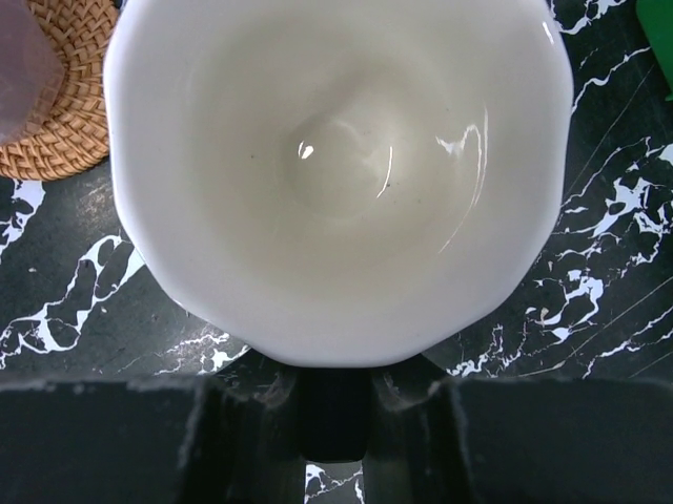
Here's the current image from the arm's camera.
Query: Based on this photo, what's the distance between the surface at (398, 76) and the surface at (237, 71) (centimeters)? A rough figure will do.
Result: roughly 3 cm
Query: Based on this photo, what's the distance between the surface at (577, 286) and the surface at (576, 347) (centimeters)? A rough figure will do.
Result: roughly 4 cm
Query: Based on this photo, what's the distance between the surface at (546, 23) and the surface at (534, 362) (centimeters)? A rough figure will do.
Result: roughly 6 cm
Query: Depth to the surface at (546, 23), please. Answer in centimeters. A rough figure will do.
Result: roughly 7 cm
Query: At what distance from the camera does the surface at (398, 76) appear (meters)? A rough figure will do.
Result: roughly 0.09 m
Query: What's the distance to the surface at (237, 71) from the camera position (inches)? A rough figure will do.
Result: roughly 3 in
